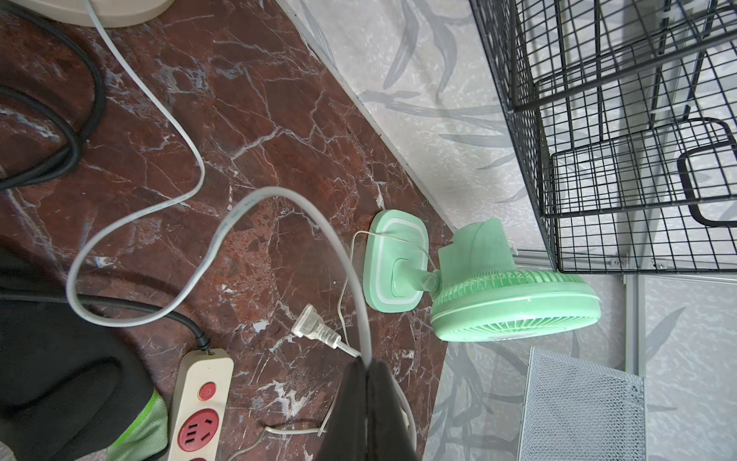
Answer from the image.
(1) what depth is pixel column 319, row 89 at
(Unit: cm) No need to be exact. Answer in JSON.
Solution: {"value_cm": 40}
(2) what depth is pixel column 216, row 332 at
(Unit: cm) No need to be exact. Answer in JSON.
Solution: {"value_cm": 30}
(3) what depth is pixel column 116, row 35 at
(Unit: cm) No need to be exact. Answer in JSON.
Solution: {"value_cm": 24}
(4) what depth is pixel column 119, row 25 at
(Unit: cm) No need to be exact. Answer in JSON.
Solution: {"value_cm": 24}
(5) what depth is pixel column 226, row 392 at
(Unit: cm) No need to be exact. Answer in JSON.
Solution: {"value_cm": 29}
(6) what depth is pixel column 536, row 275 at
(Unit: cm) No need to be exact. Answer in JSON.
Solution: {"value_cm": 31}
